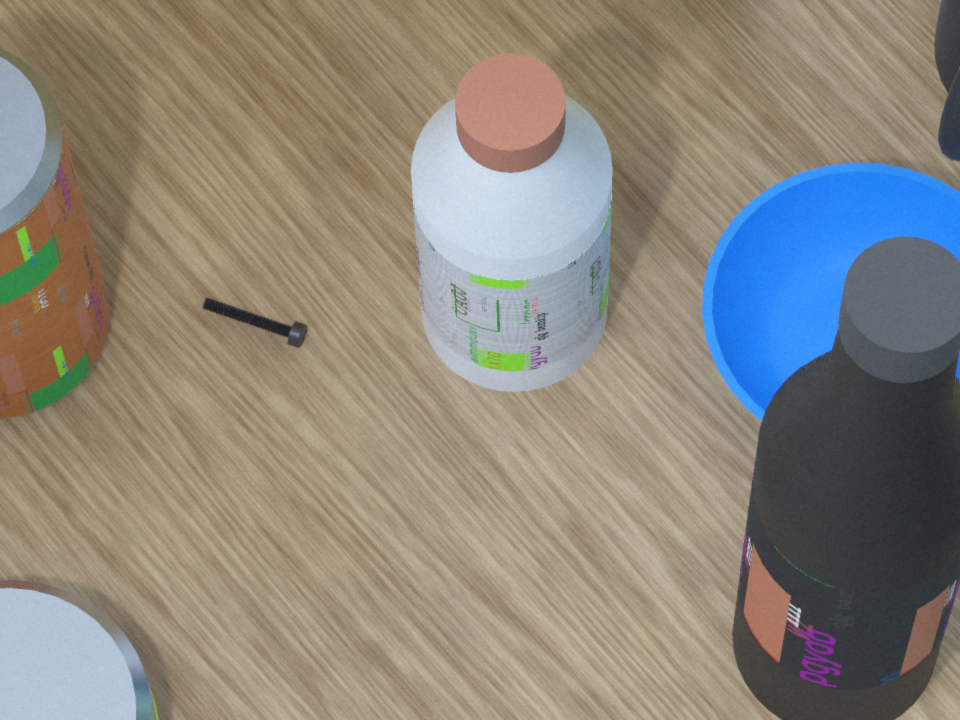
Which is at less depth: the bolt at 259,321 or the bottle at 859,501?
the bottle

Between the spot at pixel 805,581 and the spot at pixel 742,109, which is further from where the shot was taken?
the spot at pixel 742,109

Report the depth value at the spot at pixel 449,688. Roughly is fine. Write numbers in words.
one thousand twenty-six millimetres

Looking at this photo, what's the depth of the spot at pixel 558,364? Roughly is fine. Write numbers in words.
one thousand fifty-five millimetres

